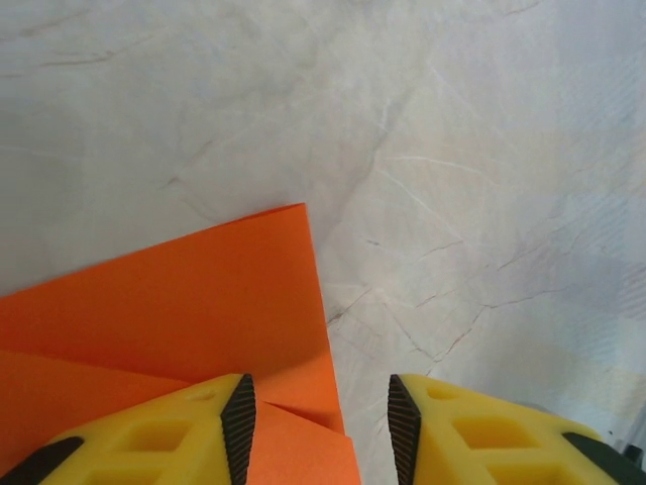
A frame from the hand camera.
<question>For the next grasp on the paper at (220, 300), shift left or shift right? Tell me briefly.</question>
<answer>Left, that's it.</answer>
